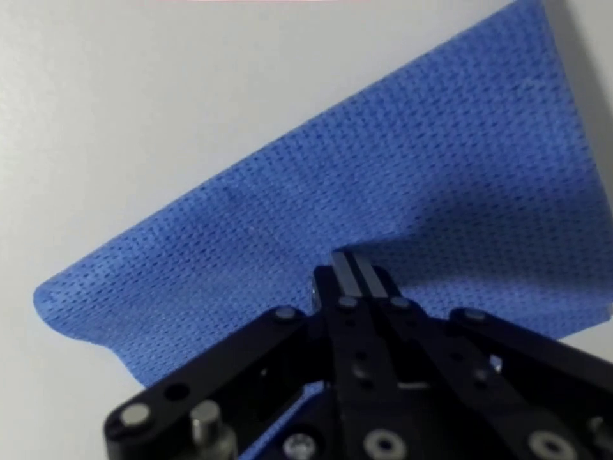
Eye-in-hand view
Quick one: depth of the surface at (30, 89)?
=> The camera sees the surface at (30, 89) at a depth of 145 mm.
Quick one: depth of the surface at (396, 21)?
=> The camera sees the surface at (396, 21) at a depth of 145 mm.
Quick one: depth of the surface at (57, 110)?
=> The camera sees the surface at (57, 110) at a depth of 149 mm.
